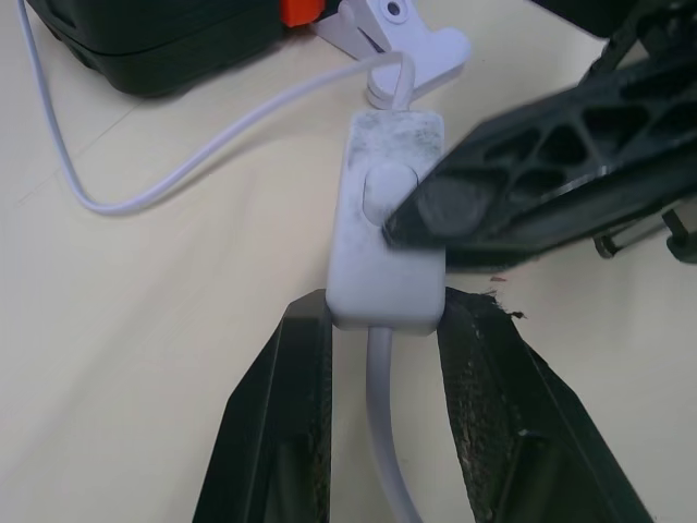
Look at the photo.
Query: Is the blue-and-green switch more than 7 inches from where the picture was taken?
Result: I can't spot any blue-and-green switch.
Query: Is distance camera to pixel <329, 361> smaller than 1.3 inches?
Result: no
Query: Depth reading at the small white switch? No need to be exact. Use a full sentence.
Result: The small white switch sits 3 inches from the camera.
Query: Give me the range from the camera to pixel <228, 240>. No need to be exact. Use a full sentence.
Result: The distance between the lens and pixel <228, 240> is 8 inches.
